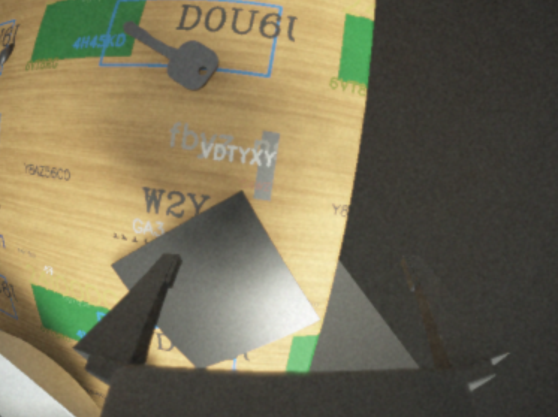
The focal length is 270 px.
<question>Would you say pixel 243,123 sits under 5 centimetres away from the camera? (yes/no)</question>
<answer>No</answer>
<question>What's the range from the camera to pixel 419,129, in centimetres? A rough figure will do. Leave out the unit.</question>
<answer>53</answer>
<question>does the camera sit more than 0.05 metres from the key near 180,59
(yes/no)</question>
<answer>Yes</answer>
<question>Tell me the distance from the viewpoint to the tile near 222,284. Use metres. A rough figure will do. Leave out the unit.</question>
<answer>0.12</answer>
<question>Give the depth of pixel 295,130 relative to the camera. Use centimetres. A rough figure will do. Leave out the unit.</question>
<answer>11</answer>
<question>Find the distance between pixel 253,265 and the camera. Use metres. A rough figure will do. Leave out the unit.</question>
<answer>0.12</answer>
